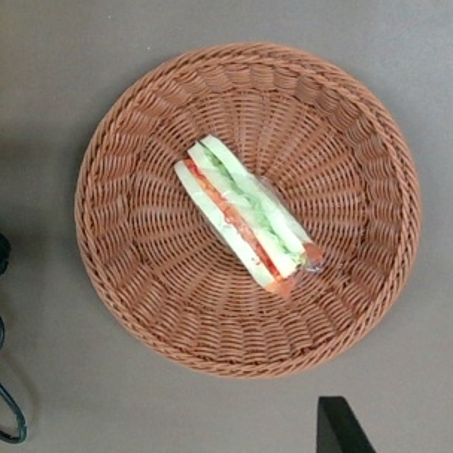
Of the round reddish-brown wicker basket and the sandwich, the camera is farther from the round reddish-brown wicker basket.
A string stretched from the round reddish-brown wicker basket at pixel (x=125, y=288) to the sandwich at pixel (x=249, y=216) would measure 152 mm.
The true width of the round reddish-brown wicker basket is 294 mm.
